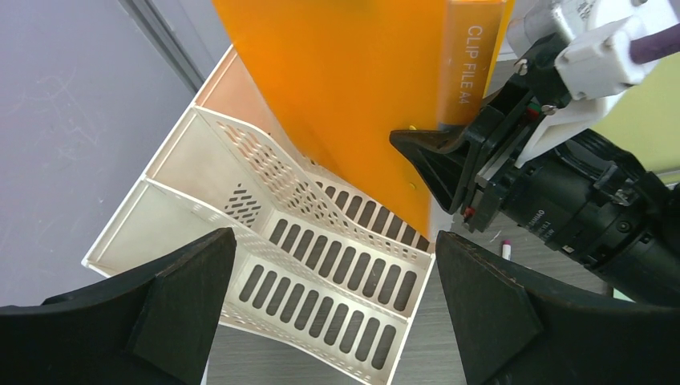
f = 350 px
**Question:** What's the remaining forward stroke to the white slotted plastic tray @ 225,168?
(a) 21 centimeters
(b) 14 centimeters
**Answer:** a

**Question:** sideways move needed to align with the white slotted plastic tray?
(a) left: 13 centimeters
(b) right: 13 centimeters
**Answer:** a

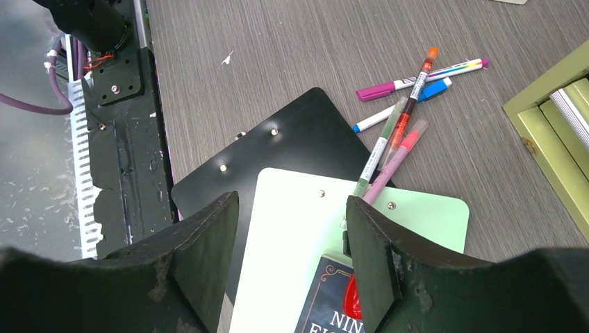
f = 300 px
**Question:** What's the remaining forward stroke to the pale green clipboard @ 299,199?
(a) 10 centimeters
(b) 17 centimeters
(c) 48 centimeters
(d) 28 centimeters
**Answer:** a

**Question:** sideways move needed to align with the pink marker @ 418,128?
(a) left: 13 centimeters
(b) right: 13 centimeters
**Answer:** b

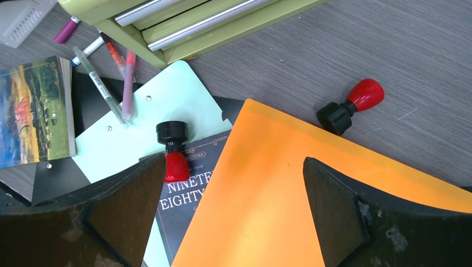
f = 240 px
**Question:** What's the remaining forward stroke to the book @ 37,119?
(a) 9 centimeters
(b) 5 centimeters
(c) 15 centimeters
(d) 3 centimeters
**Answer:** c

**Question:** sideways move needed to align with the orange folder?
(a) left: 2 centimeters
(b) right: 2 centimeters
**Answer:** b

